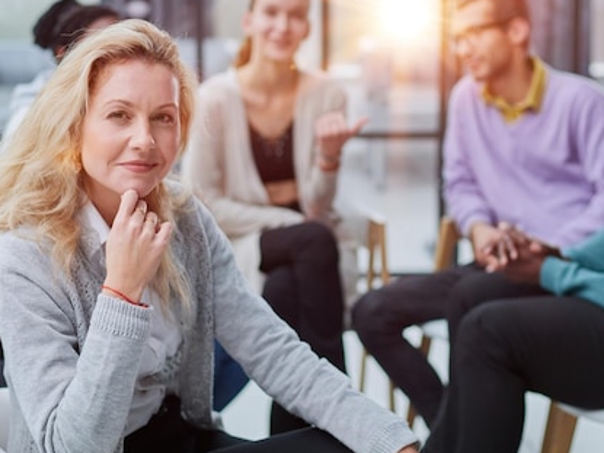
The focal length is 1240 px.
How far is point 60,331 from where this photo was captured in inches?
62.5

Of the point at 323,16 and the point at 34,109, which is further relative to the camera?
the point at 323,16

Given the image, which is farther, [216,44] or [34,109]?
[216,44]

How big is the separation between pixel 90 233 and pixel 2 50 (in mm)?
3074

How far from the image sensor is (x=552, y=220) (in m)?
3.26

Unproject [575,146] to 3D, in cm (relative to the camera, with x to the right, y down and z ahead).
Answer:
(73, -21, 327)

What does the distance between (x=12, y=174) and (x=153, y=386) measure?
1.18ft

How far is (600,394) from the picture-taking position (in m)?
2.35

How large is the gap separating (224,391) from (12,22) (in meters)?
2.42

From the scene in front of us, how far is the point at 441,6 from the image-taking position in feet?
14.9

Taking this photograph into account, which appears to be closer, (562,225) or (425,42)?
(562,225)

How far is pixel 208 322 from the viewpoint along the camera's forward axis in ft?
6.09

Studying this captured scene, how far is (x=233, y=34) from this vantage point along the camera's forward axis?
459 cm

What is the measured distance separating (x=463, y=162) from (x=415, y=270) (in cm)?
146

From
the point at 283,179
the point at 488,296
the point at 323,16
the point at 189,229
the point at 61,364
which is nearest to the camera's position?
the point at 61,364

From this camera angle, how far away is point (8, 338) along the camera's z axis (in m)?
1.55

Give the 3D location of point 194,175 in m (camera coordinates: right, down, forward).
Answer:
(-0.29, -0.14, 3.30)

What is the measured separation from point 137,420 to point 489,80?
1875mm

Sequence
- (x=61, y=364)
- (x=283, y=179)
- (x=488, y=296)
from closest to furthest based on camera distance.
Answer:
(x=61, y=364) < (x=488, y=296) < (x=283, y=179)

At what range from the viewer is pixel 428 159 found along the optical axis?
4.68 meters

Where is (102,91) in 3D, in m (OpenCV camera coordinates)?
(-0.27, -0.18, 1.68)

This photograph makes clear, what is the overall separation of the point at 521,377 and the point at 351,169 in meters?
2.50

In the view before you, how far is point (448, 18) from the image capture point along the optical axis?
178 inches
